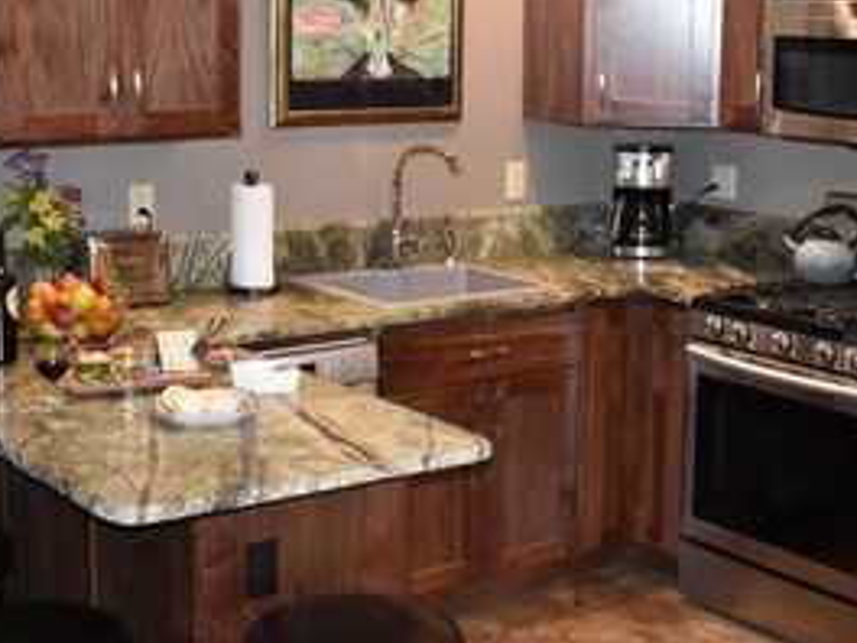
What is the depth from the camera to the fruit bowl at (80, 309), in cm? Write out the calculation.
Edges: (23, 302), (124, 314)
True size across the view ~ 23.5 cm
Size in pixels = sqrt((124 - 23)**2 + (314 - 302)**2) = 102 px
Focal length ~ 1670 px
Depth = focal length * true size / size in pixels = 1670 * 23.5 / 102 = 384.8 cm
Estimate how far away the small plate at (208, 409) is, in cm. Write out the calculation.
Edges: (154, 406), (251, 410)
True size across the view ~ 19.3 cm
Size in pixels = sqrt((251 - 154)**2 + (410 - 406)**2) = 97 px
Depth = focal length * true size / size in pixels = 1670 * 19.3 / 97 = 332.3 cm
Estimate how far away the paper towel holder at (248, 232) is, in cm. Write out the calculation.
Edges: (252, 170), (251, 294)
True size across the view ~ 35.4 cm
Size in pixels = sqrt((252 - 251)**2 + (294 - 170)**2) = 124 px
Depth = focal length * true size / size in pixels = 1670 * 35.4 / 124 = 476.8 cm
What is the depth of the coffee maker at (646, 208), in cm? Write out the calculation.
Edges: (641, 142), (640, 258)
True size across the view ~ 38.3 cm
Size in pixels = sqrt((641 - 640)**2 + (258 - 142)**2) = 116 px
Depth = focal length * true size / size in pixels = 1670 * 38.3 / 116 = 551.4 cm
